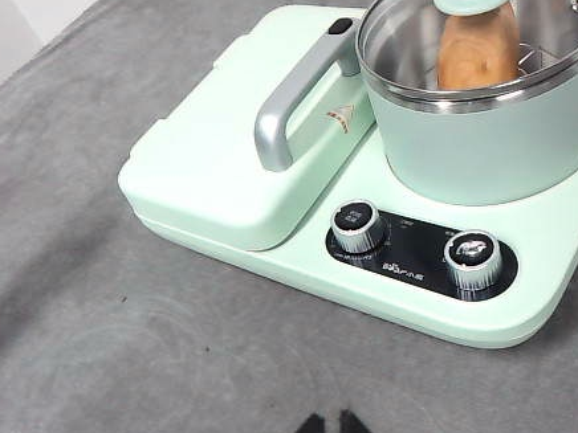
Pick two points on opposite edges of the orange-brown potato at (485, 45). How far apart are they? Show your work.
Real size ≈ 5.0 cm
Edges: (438, 54), (518, 40)
Size in the image = sqrt((518 - 438)^2 + (54 - 40)^2) = 81 px
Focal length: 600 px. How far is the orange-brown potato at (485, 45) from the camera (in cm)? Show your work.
Depth = focal length * real size / size in the image = 600 * 5.0 / 81 = 37.0 cm
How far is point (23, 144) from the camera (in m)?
0.733
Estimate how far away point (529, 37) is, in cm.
41.7
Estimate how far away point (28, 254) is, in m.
0.602
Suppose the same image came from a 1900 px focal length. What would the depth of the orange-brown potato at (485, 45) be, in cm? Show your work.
Depth = focal length * real size / size in the image = 1900 * 5.0 / 81 = 117.3 cm
